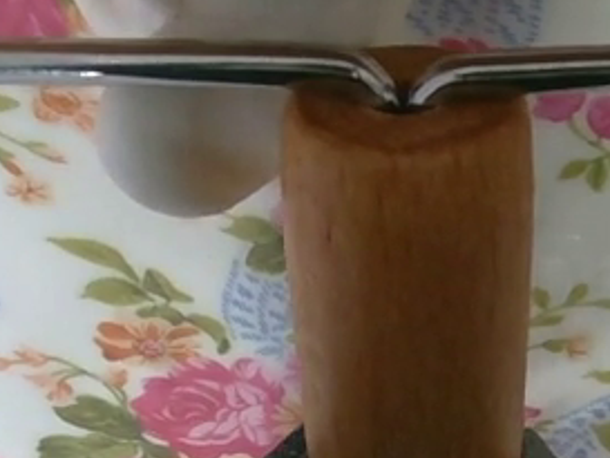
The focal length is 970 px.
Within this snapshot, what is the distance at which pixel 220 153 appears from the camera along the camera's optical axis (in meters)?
0.10

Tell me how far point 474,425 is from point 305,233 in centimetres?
2.7

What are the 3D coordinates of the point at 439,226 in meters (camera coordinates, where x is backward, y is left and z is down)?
(-0.086, -0.012, 0.000)

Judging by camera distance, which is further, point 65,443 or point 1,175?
point 65,443

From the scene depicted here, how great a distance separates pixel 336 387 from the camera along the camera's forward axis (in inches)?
3.87

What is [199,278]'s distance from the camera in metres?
0.16

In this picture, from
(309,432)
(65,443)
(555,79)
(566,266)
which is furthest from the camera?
(65,443)

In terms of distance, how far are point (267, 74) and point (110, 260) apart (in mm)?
76

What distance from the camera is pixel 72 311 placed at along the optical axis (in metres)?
0.17

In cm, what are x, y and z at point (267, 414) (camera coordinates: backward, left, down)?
(-18.0, 0.7, 3.4)

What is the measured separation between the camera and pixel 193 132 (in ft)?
0.32

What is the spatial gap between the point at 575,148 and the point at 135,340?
82mm

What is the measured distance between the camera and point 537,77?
0.276 ft

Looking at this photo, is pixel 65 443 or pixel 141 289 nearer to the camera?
pixel 141 289

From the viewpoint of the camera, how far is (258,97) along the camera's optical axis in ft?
0.31

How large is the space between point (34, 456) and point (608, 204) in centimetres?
12.5

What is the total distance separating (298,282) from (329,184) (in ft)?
0.05

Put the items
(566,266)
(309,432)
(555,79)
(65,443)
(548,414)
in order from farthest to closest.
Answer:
(65,443) → (548,414) → (566,266) → (309,432) → (555,79)

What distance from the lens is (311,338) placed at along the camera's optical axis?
0.10 m

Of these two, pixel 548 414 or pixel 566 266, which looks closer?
pixel 566 266

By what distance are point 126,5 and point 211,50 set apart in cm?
1.1

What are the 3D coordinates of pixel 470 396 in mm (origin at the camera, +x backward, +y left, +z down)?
(-96, -17, 17)

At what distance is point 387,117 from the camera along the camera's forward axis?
0.09 m
